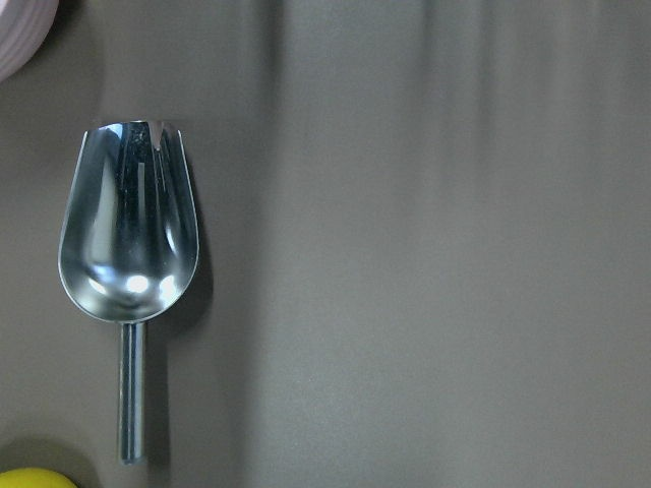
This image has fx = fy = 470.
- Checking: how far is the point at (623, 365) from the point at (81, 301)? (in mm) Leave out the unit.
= 403
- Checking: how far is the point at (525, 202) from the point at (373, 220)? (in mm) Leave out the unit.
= 115
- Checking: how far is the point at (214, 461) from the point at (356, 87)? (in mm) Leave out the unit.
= 312
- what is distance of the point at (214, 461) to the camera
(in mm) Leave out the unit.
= 375
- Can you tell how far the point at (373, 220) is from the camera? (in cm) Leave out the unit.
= 35.8
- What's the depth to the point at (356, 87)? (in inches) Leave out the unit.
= 13.8
